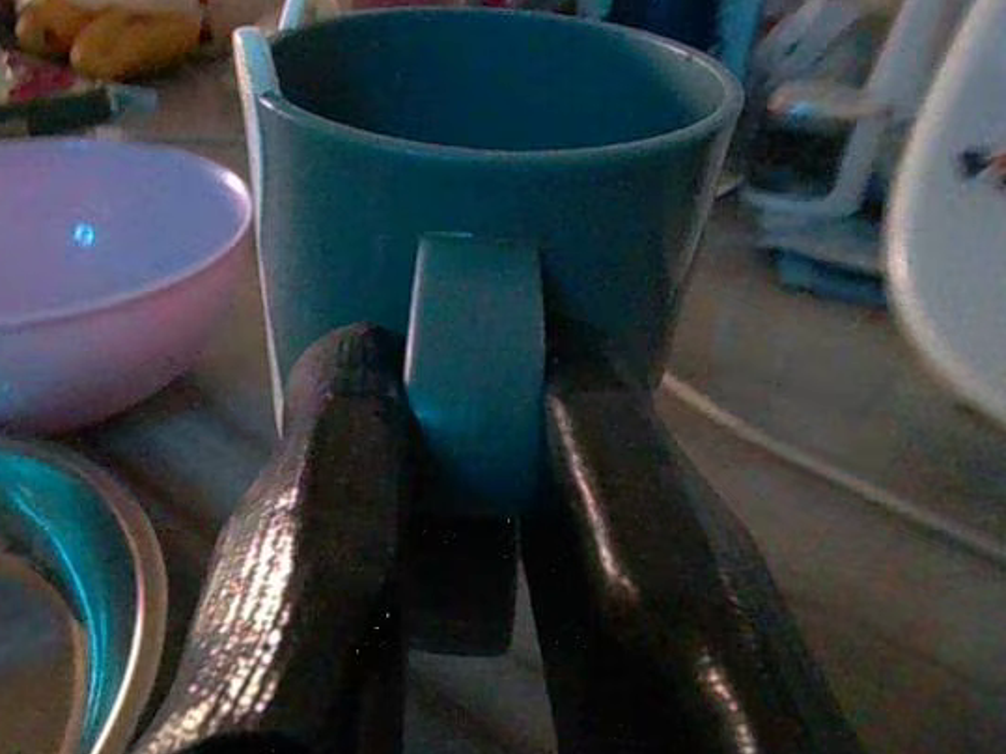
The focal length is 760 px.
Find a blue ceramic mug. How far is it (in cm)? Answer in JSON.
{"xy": [486, 181], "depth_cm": 8.6}
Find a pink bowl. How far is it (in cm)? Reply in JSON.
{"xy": [25, 284], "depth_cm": 27.0}
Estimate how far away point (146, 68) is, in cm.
58.1
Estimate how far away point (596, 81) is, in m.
0.149
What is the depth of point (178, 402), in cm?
25.0
